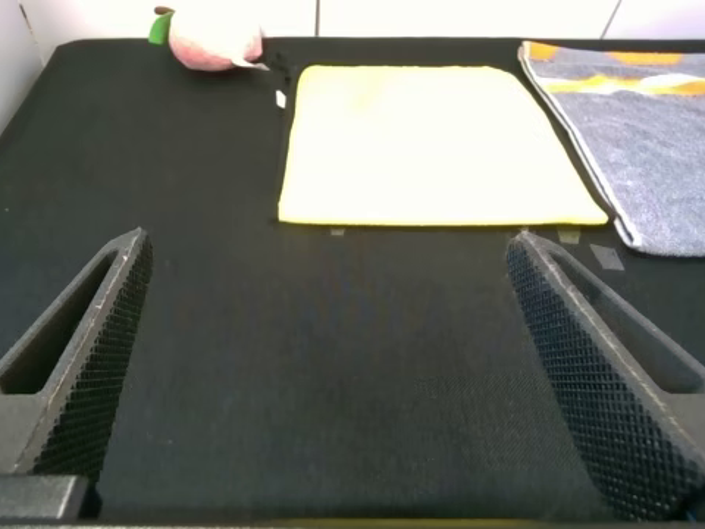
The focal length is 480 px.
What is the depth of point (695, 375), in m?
0.076
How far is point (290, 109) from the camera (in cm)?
53.9
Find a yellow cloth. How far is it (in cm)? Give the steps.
Location: (425, 149)
Edge pixels: (290, 146), (561, 146)
Apparent span = 561 - 290 = 271 px
Physical span ~ 28.1 cm
Distance = focal length * physical span / apparent span = 480 * 28.1 / 271 = 49.8 cm
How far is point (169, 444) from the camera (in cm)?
29.9
